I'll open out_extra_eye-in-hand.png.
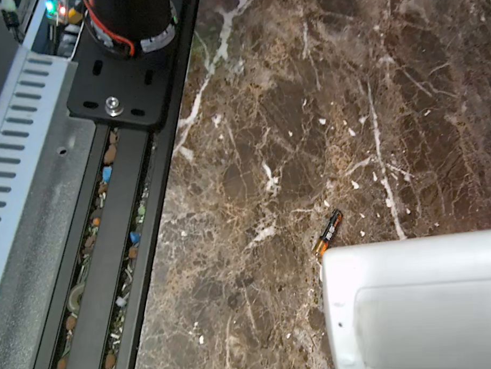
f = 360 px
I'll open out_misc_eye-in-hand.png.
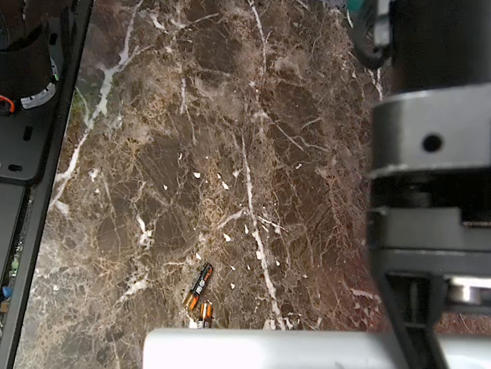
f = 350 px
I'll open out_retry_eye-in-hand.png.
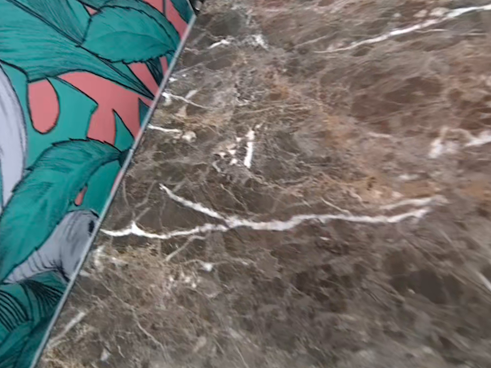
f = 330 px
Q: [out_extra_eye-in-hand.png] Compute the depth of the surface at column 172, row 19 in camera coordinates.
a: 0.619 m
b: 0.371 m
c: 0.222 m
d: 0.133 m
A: b
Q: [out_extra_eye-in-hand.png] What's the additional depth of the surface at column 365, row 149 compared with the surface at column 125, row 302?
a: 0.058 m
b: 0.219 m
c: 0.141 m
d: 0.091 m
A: a
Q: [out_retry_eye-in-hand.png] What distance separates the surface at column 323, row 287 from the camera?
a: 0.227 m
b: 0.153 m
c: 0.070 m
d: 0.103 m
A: a
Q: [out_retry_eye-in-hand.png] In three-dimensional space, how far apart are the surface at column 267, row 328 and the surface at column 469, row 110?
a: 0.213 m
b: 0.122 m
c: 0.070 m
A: a
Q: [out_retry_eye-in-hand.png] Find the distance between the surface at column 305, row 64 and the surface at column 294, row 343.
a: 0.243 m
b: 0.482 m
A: a
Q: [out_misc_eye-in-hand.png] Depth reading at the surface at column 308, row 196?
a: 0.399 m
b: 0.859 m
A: a
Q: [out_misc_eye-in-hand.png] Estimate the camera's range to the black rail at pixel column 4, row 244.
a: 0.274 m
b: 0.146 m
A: a
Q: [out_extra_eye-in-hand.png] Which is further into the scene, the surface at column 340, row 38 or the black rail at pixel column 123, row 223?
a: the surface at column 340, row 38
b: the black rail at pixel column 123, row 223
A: a
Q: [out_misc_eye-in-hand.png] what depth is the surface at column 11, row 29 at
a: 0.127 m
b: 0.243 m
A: b
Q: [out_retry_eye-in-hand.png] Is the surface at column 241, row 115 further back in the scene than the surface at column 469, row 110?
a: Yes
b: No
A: a
